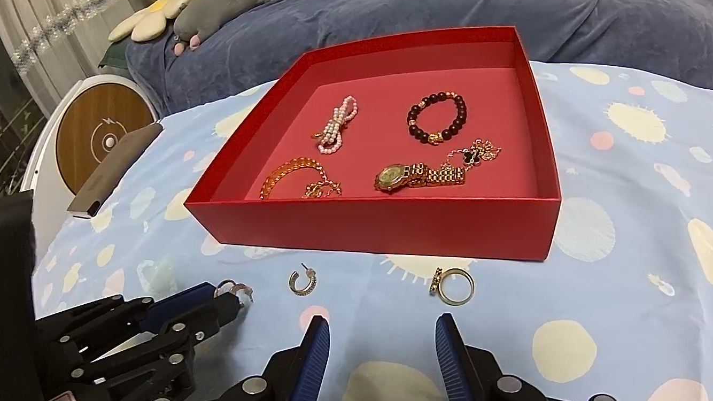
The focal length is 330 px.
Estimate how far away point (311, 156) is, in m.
0.282
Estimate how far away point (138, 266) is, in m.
0.257
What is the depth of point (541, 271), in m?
0.167
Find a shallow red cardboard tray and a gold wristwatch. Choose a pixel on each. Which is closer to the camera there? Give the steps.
Shallow red cardboard tray: pixel (503, 214), depth: about 14.5 cm
Gold wristwatch: pixel (394, 177), depth: about 22.4 cm
Depths: 14.5 < 22.4
Closer to the camera: shallow red cardboard tray
